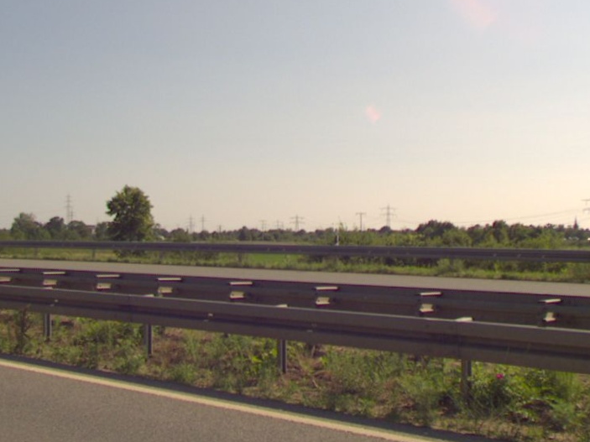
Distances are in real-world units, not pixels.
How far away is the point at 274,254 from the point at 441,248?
5912mm

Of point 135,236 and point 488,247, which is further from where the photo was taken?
point 135,236

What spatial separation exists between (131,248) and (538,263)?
52.3ft

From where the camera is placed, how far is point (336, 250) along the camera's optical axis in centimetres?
3110

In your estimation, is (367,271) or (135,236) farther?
(135,236)

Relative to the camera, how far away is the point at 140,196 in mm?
38053

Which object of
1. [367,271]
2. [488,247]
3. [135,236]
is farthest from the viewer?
[135,236]

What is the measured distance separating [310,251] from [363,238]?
561 centimetres

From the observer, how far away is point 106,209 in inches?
1509

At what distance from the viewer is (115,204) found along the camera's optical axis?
38175mm

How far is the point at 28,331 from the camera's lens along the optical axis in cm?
1189

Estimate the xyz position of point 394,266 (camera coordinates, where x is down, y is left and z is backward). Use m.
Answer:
(1.51, -3.40, -29.15)

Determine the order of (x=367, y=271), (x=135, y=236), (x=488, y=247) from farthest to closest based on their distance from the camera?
(x=135, y=236), (x=488, y=247), (x=367, y=271)

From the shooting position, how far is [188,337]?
10069mm

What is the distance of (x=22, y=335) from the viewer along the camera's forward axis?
1147cm

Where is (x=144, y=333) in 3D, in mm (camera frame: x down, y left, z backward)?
(1240, 1720, -9452)

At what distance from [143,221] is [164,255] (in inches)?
299

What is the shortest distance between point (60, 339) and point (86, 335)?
0.38 m

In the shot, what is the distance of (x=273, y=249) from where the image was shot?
2732 centimetres

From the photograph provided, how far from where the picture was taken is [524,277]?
22.3 metres

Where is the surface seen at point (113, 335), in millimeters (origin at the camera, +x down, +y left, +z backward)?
(1384, 2279, -10394)

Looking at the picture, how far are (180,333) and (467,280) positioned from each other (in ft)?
47.9
